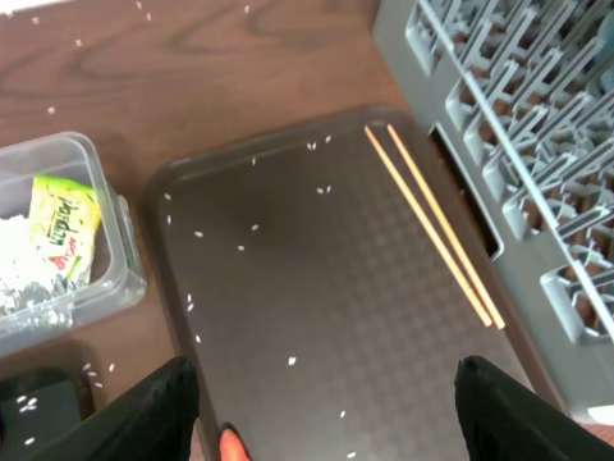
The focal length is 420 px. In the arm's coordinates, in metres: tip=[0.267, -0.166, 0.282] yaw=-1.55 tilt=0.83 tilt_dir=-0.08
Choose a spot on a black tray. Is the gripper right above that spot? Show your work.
Black tray: at (335, 295)
Going straight down, the gripper lands at: (290, 389)
Gap right in the image: about 0.039 m
Gap up in the image: about 0.083 m
Image right, in the arm's axes = (cos(yaw), sin(yaw)) = (cos(-1.55), sin(-1.55)) = (0.021, -1.000)
Image up, in the arm's axes = (-sin(yaw), cos(yaw)) = (1.000, 0.021)
Move = gap right * image right + gap up * image up = 0.039 * (0.021, -1.000) + 0.083 * (1.000, 0.021) = (0.084, -0.037) m
New position = tip + move = (0.267, -0.166) + (0.084, -0.037) = (0.351, -0.203) m
Length of the move = sqrt(0.084^2 + (-0.037)^2) = 0.092 m
Lined up (within 0.02 m)? 0.092 >= 0.02, so no
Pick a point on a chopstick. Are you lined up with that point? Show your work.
Chopstick: at (447, 256)
Going straight down, the gripper lands at: (290, 389)
Gap right in the image: about 0.149 m
Gap up in the image: about 0.124 m
Image right, in the arm's axes = (cos(yaw), sin(yaw)) = (cos(-1.55), sin(-1.55)) = (0.021, -1.000)
Image up, in the arm's axes = (-sin(yaw), cos(yaw)) = (1.000, 0.021)
Move = gap right * image right + gap up * image up = 0.149 * (0.021, -1.000) + 0.124 * (1.000, 0.021) = (0.127, -0.146) m
New position = tip + move = (0.267, -0.166) + (0.127, -0.146) = (0.394, -0.312) m
Length of the move = sqrt(0.127^2 + (-0.146)^2) = 0.194 m
Lined up (within 0.02 m)? 0.194 >= 0.02, so no
